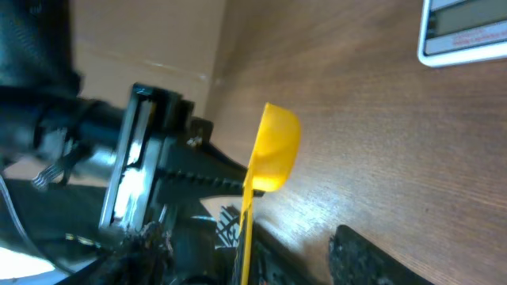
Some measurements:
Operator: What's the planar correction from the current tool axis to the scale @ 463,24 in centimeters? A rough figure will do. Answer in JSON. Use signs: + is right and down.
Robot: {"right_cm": 16, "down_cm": -7}
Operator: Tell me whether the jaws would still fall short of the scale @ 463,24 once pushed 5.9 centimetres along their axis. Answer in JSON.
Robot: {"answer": true}
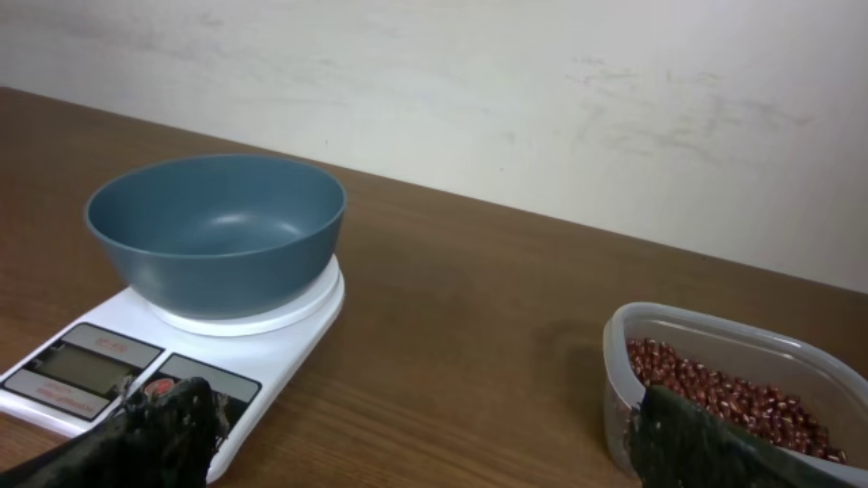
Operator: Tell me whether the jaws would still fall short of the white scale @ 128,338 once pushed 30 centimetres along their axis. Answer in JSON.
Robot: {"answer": false}
